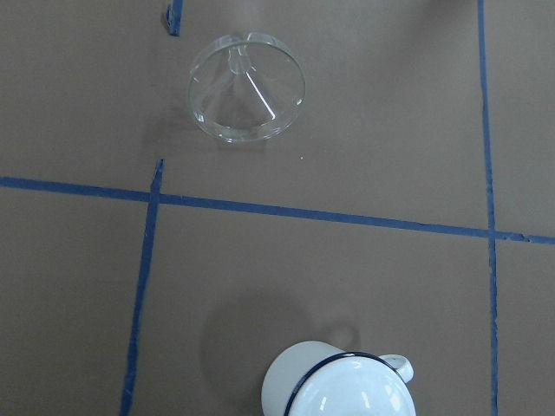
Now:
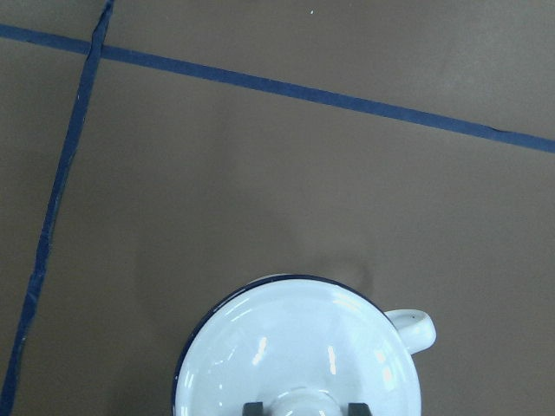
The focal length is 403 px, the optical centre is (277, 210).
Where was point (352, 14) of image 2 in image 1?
[327, 156]
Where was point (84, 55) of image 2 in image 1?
[146, 203]
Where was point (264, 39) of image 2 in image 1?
[273, 179]
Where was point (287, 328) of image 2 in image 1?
[347, 386]
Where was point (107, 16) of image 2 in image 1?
[160, 172]
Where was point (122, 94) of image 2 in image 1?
[179, 229]
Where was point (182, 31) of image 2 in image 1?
[216, 178]
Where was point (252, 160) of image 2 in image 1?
[275, 265]
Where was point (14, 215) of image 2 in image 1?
[107, 331]
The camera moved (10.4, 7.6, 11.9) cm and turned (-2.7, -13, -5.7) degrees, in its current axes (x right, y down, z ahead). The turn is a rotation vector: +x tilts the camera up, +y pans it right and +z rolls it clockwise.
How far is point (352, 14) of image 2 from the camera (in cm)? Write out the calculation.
Match in image 1: (327, 156)
Lens distortion: small
With the camera's turn undone = (327, 156) rotated by (2.7, 13, 5.7) degrees = (431, 143)
Disparity in y = 143 - 14 = 129 px
Pixels from centre = 143 - 210 = -67 px
Depth = (focal length · move down - pixels from centre · move ahead) / disparity = (403 · 7.6 - (-67) · 11.9) / 129 = (3062.8 - (-797.3)) / 129 = 3860.1 / 129 = 29.9 cm
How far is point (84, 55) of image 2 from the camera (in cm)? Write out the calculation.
Match in image 1: (146, 203)
Lens distortion: small
With the camera's turn undone = (146, 203) rotated by (2.7, 13, 5.7) degrees = (244, 177)
Disparity in x = 244 - 84 = 160 px
Pixels from centre = 244 - 277 = -33 px
Depth = (focal length · move right - pixels from centre · move ahead) / disparity = (403 · 10.4 - (-33) · 11.9) / 160 = (4191.2 - (-392.7)) / 160 = 4583.9 / 160 = 28.6 cm
